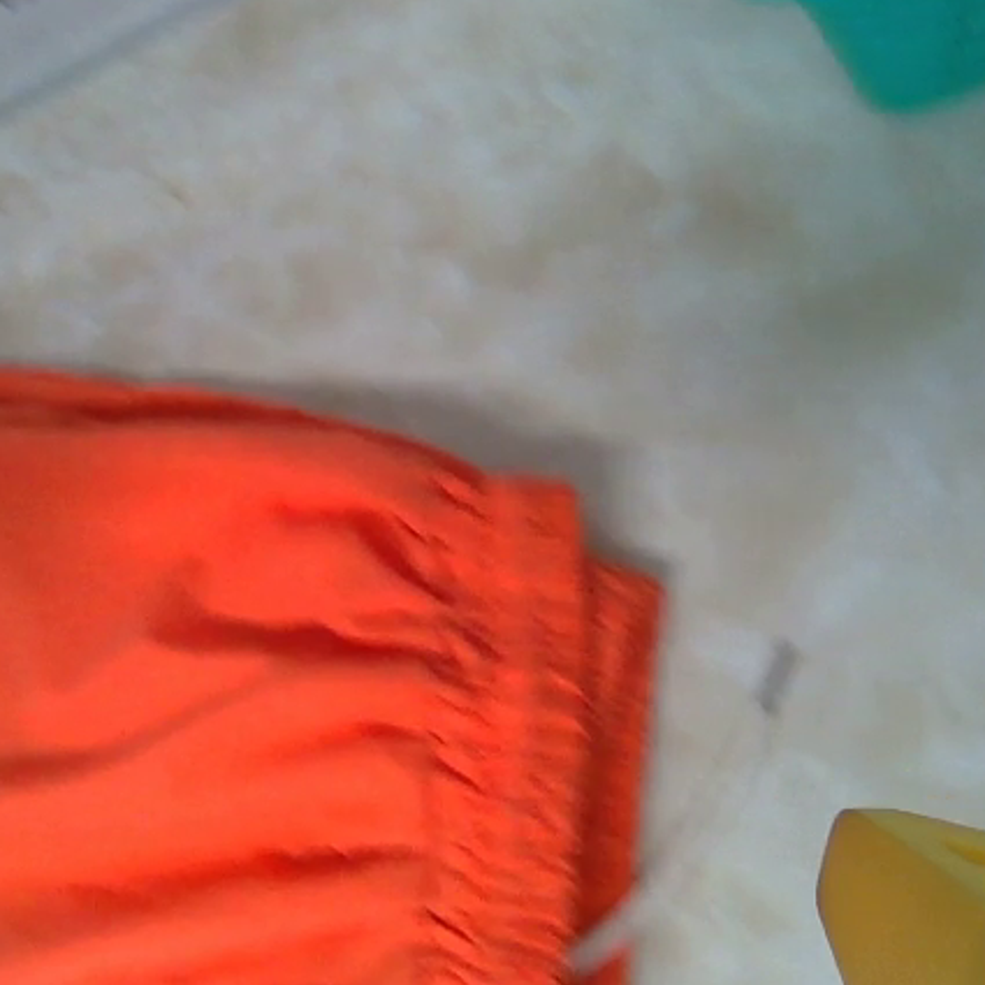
The jaws are nearer to one of the basket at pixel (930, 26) and the orange cloth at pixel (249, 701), namely the orange cloth.
